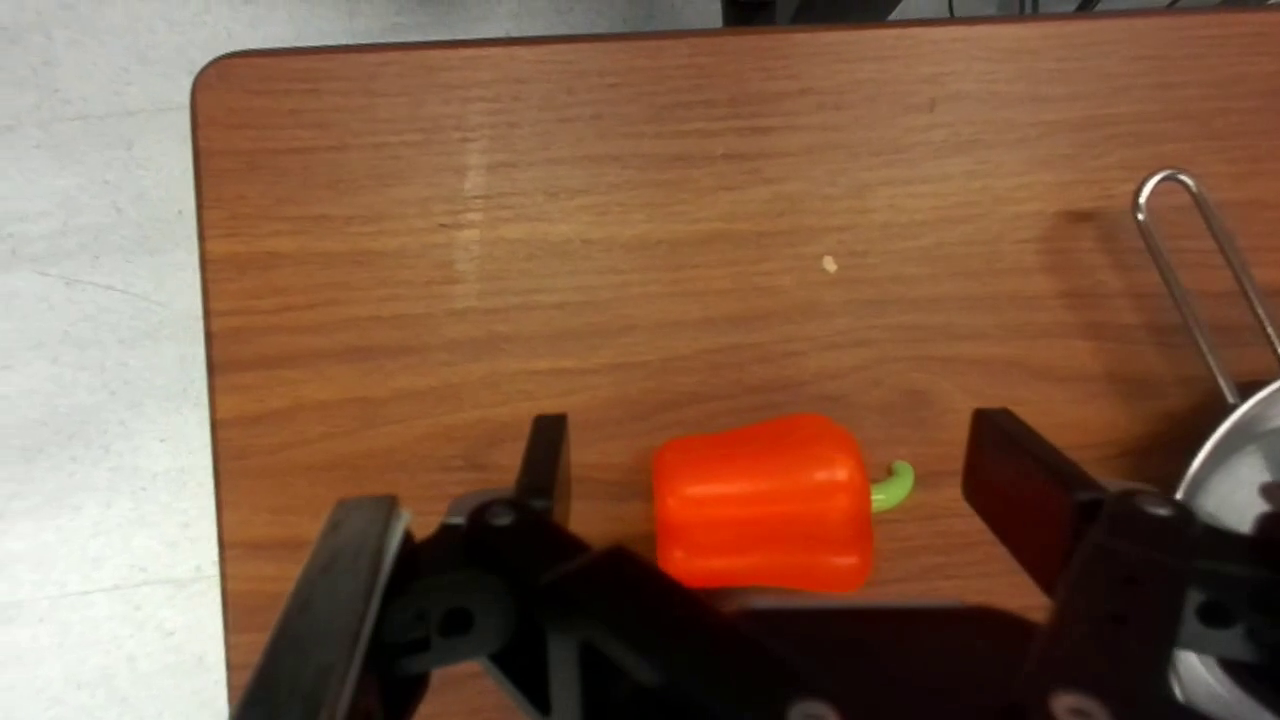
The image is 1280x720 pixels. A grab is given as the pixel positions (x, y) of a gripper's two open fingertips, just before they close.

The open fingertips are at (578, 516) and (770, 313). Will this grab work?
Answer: No

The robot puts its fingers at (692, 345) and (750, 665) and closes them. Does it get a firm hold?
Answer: Yes

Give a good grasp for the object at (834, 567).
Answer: [[662, 594], [851, 390]]

